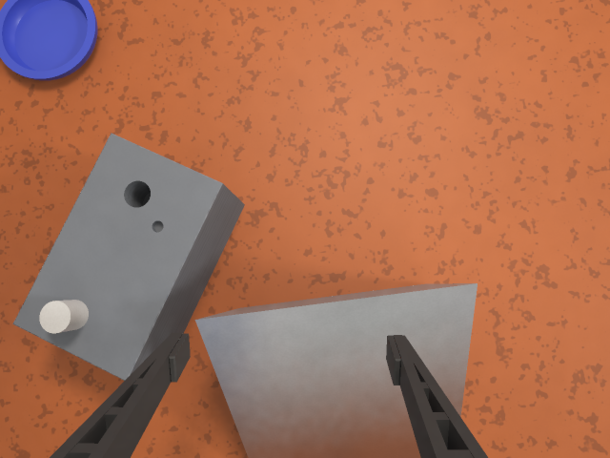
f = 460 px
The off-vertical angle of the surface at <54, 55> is 90°.
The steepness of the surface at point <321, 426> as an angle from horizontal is 43°.
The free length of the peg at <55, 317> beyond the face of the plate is 1.4 cm.
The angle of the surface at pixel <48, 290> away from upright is 90°.
